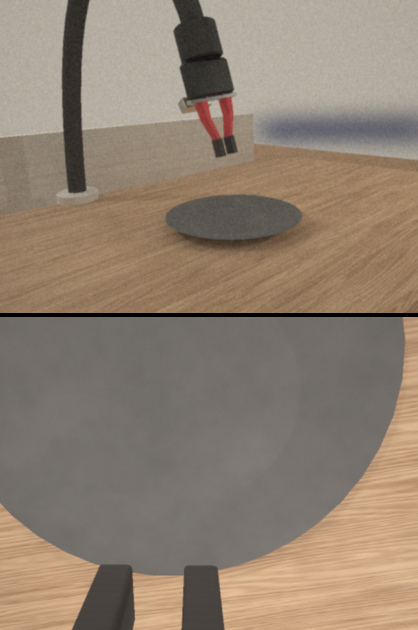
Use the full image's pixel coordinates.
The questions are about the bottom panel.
The camera is separated from the plate near (171,397) by 7.9 in.
The point at (366,515) is at a depth of 10.8 in.
From the lens, the point at (76,455) is about 8.3 in away.
The estimated depth of the point at (246,334) from the camera is 7.5 in.
The direct distance between the point at (76,455) and the plate near (171,397) works out to 2.7 in.
Measured from the camera, the point at (206,513) is 9.7 in away.
